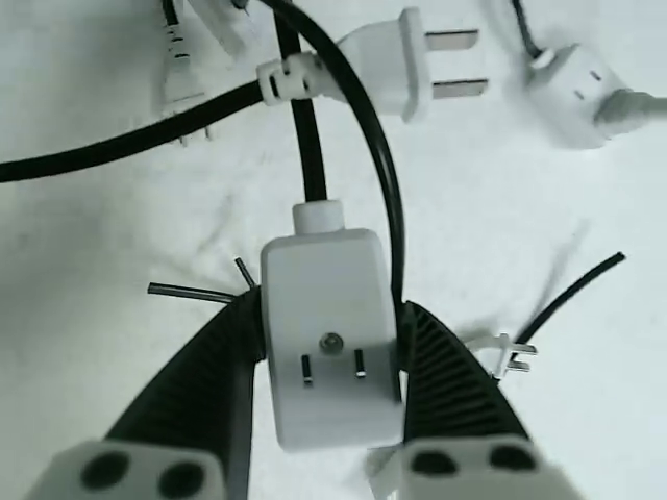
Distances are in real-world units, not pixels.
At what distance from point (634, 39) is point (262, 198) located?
0.21m

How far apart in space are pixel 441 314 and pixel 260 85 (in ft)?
0.56

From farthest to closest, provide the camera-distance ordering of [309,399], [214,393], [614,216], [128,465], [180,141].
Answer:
[614,216] > [180,141] > [309,399] > [214,393] > [128,465]

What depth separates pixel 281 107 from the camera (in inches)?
9.15

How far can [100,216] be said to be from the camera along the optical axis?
0.23 metres

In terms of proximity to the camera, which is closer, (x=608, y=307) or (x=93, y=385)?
(x=93, y=385)

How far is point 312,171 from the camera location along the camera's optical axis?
0.442 ft

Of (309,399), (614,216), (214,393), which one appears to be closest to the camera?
(214,393)

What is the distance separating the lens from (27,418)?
0.776 feet

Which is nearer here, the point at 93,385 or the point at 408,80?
the point at 408,80

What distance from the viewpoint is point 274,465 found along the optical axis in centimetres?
25.9

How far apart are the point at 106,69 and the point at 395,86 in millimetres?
159

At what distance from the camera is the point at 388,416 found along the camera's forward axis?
0.12 m

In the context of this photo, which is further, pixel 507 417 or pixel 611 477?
pixel 611 477

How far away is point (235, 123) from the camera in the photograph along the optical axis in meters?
0.23

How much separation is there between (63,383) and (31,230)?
7.8 centimetres

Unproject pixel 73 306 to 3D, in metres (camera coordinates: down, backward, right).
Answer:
(0.028, -0.233, -0.133)

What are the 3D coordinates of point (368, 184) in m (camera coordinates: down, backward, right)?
(-0.034, -0.244, 0.013)

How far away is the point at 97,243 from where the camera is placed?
23.0 cm

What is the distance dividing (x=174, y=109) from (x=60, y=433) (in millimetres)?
173

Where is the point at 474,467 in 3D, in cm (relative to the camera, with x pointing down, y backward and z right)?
(3.4, -7.4, 2.1)

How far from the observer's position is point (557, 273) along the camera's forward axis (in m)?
0.27

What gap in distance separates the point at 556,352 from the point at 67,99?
0.29 meters
